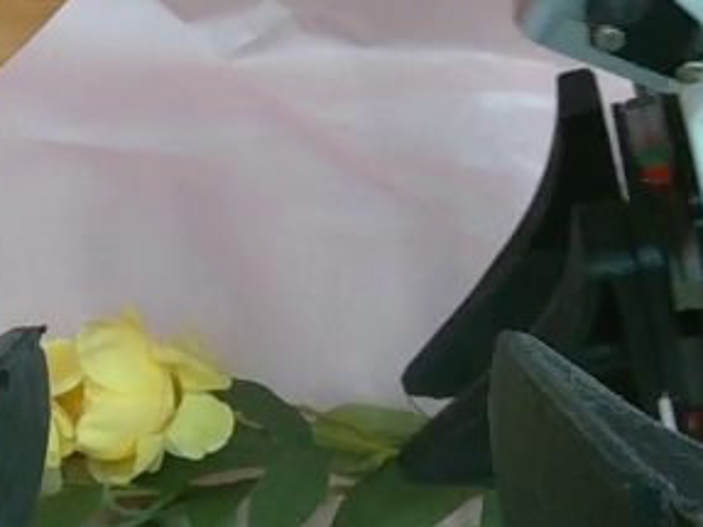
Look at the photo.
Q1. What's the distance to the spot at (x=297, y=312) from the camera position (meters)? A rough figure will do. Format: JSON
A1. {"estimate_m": 0.44}

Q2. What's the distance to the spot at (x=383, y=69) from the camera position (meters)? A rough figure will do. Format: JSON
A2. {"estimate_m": 0.50}

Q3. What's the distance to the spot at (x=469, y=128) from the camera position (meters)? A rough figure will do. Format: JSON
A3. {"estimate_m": 0.50}

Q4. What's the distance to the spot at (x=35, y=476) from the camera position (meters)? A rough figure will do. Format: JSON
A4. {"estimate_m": 0.14}

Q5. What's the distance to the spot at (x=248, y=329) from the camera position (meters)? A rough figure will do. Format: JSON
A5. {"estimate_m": 0.43}

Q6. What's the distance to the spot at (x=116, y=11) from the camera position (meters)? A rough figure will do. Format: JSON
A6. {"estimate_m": 0.48}

